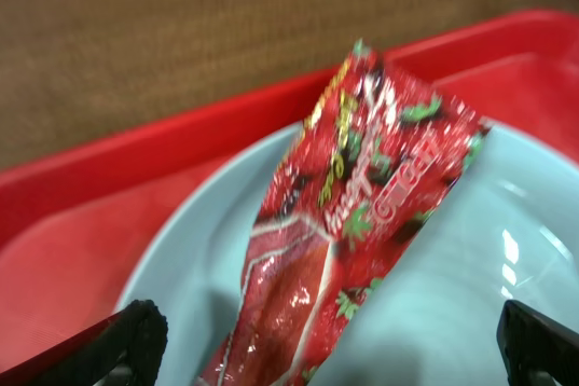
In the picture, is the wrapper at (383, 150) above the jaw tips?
Yes.

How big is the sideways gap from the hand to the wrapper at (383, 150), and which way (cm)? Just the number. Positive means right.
1.7

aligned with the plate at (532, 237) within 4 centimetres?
No.

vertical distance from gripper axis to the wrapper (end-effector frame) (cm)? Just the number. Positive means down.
-3.5

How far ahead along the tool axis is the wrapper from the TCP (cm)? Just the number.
3.7

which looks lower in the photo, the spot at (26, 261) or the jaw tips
The jaw tips.

